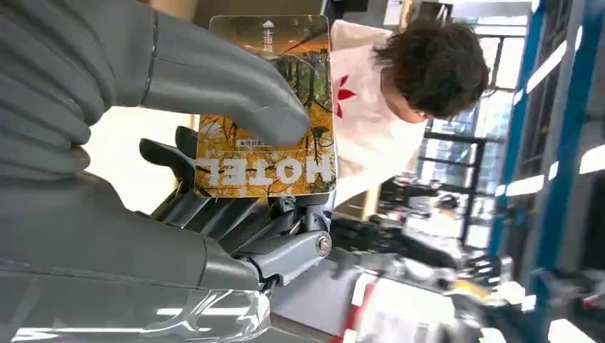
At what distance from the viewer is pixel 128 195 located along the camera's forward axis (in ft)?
1.43

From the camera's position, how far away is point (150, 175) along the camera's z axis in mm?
469

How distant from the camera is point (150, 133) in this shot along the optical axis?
1.495ft

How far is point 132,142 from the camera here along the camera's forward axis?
42.8 centimetres

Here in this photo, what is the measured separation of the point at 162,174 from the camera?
1.615 feet

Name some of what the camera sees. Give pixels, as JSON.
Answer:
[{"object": "card", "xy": [285, 161]}]
